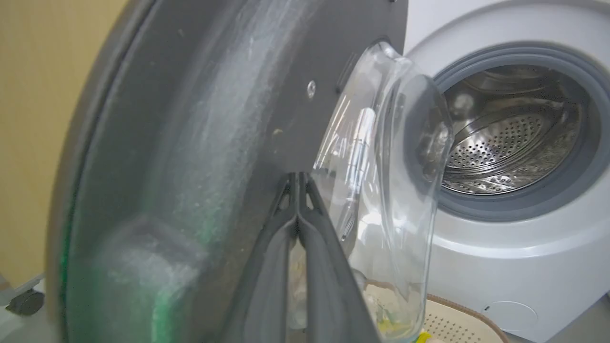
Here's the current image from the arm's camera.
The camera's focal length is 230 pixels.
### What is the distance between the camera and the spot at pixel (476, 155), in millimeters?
740 millimeters

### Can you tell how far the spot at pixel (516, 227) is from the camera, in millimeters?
452 millimeters

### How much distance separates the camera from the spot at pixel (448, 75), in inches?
15.7 inches

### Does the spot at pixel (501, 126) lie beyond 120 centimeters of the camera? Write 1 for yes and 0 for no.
0

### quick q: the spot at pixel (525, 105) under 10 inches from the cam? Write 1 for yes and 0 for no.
0

